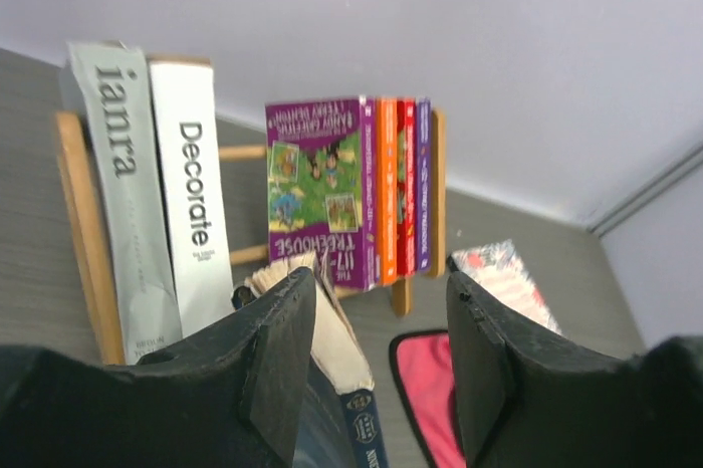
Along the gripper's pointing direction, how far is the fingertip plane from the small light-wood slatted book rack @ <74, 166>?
around 12.4 centimetres
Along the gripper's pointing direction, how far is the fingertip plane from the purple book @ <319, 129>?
around 28.5 centimetres
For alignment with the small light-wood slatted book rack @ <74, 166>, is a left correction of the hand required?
yep
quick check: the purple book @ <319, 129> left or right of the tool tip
left
